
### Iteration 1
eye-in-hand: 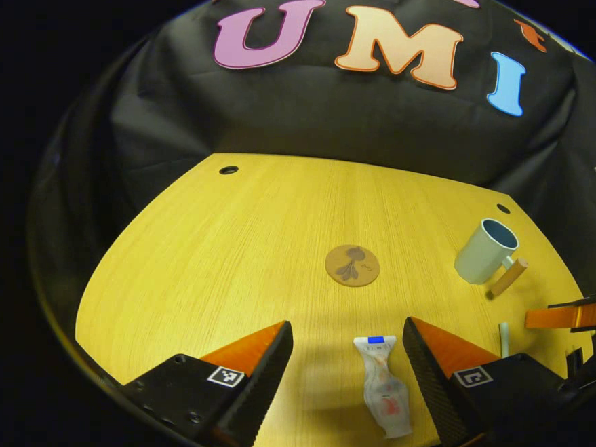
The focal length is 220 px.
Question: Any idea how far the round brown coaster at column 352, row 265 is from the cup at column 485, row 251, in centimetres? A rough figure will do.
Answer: 20 cm

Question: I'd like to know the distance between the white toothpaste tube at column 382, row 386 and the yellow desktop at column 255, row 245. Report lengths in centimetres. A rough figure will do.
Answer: 28 cm

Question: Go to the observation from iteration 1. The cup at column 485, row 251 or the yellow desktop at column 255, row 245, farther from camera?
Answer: the yellow desktop

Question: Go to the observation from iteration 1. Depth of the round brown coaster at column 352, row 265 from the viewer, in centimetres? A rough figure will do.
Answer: 30 cm


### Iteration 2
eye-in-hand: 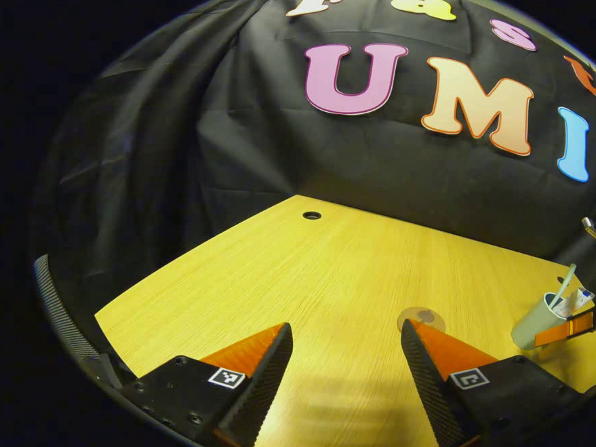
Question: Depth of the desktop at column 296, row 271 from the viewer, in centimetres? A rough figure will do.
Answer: 39 cm

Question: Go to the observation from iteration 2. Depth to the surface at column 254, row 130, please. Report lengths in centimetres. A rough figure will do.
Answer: 67 cm

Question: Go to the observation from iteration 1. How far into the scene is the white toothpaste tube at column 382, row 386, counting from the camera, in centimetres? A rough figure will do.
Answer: 14 cm

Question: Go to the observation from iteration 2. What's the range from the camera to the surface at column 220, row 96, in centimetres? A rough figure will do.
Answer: 61 cm

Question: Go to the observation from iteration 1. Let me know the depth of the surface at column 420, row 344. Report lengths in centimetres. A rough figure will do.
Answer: 9 cm

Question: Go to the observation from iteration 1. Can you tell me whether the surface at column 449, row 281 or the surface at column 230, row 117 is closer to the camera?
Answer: the surface at column 449, row 281

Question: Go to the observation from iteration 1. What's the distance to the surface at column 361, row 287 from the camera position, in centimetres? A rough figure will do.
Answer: 27 cm

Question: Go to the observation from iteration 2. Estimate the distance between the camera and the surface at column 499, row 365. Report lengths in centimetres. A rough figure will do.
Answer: 4 cm

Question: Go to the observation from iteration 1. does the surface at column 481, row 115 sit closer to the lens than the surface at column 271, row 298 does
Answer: no

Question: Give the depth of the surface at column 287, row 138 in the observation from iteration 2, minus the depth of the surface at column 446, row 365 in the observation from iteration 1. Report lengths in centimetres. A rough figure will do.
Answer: 60 cm

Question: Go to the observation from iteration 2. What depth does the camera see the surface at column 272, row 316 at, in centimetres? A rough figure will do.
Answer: 29 cm

